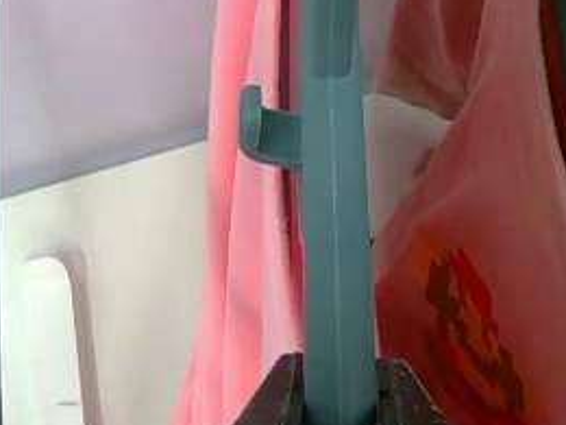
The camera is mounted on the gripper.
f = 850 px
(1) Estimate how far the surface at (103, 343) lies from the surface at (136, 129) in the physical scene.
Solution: 14.4cm
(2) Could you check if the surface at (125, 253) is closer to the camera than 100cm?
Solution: Yep
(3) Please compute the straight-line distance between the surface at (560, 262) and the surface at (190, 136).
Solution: 41.4cm
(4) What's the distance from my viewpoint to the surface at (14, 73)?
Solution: 50.1cm
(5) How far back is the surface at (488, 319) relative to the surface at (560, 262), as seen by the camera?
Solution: 7.6cm
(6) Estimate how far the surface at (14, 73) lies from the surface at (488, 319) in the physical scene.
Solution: 33.1cm
